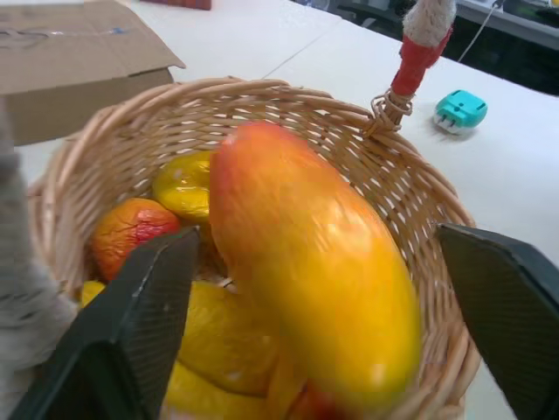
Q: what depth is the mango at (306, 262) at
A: 0.098 metres
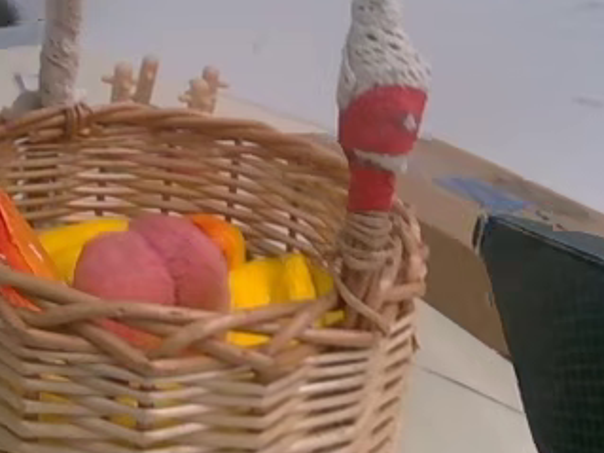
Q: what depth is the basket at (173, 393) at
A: 0.196 metres
